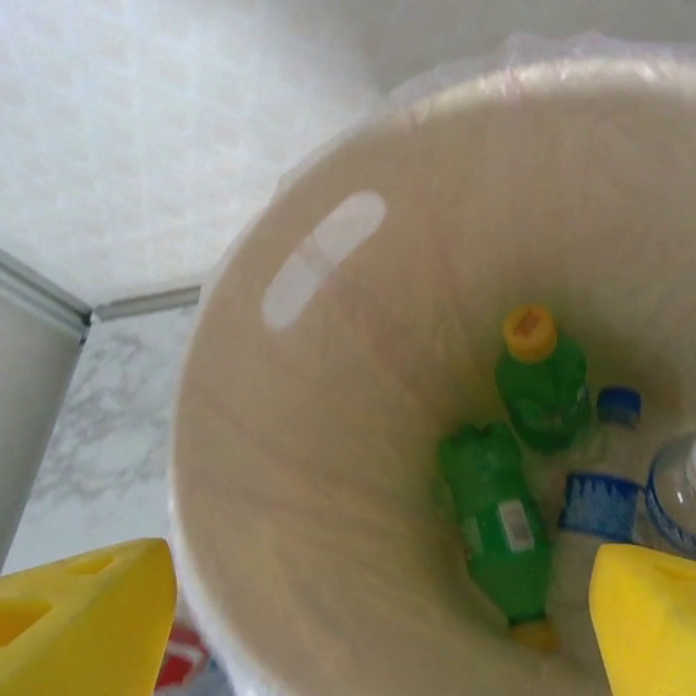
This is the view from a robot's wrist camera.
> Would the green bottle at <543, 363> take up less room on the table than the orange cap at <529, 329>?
No.
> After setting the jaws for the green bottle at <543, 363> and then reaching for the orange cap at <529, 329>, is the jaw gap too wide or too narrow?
Too wide.
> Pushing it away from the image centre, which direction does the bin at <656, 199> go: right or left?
Right.
